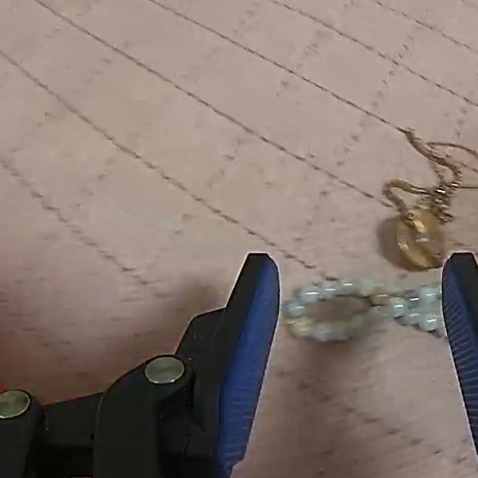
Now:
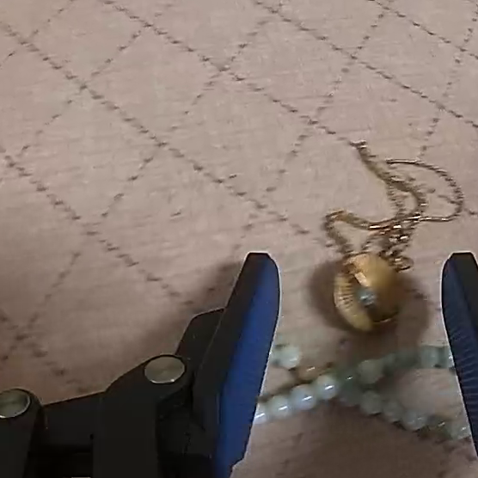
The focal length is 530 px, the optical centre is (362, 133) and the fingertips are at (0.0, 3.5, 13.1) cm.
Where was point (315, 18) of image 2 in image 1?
[362, 31]
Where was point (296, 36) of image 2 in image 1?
[349, 46]
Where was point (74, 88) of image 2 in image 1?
[170, 88]
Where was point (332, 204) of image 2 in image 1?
[389, 174]
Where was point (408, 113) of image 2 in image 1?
[443, 106]
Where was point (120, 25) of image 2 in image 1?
[201, 37]
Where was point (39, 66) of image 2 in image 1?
[135, 70]
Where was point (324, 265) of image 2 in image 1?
[387, 219]
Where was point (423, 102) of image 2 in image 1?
[454, 98]
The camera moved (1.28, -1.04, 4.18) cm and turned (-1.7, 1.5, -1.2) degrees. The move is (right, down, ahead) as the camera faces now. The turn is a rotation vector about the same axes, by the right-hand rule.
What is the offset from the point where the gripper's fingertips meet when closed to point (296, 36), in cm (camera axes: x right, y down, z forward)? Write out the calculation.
In image 1: (349, 46)
Lens distortion: small
With the camera's turn undone = (349, 46) rotated by (1.7, -1.5, 1.2) degrees = (337, 29)
Disparity in x = 337 - 296 = 41 px
Pixels from centre = 337 - 362 = -25 px
Depth = (focal length * move right - pixels from centre * move ahead) / disparity = (530 * 1.28 - (-25) * 4.18) / 41 = (678.4 - (-104.5)) / 41 = 782.9 / 41 = 19.1 cm
Right of the camera = (x - centre x) * depth / focal length = (296 - 362) * 19.1 / 530 = -2.4 cm
Down from the camera = (y - centre y) * depth / focal length = (36 - 133) * 19.1 / 530 = -3.5 cm
Offset = (right, down, depth) - fingertips = (-2.4, -3.5, 19.1) - (0.0, 3.5, 13.1) = (-2.4, -7.0, 6.0) cm
Between the fingers? no
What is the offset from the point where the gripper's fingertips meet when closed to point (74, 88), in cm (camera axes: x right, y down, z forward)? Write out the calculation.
In image 1: (170, 88)
Lens distortion: too large to triangulate
Depth ~ 14.9 cm
Right of the camera ~ -9.1 cm
Down from the camera ~ -1.4 cm
Offset = (right, down, depth) - fingertips = (-9.1, -1.4, 14.9) - (0.0, 3.5, 13.1) = (-9.1, -4.9, 1.8) cm
Between the fingers? no
